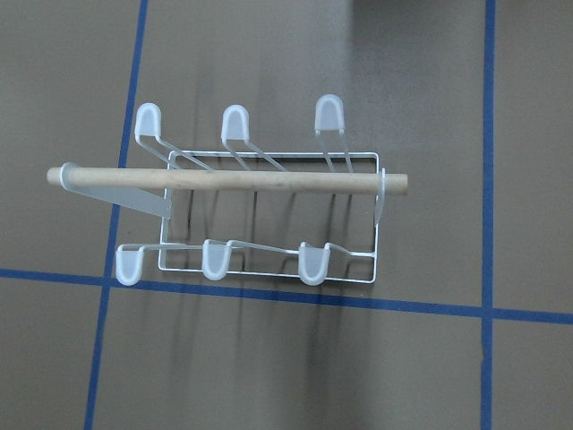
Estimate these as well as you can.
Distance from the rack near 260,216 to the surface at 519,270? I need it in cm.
25.9 centimeters.
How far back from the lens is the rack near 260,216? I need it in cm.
44.3 centimeters.
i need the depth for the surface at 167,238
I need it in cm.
45.5 centimeters.
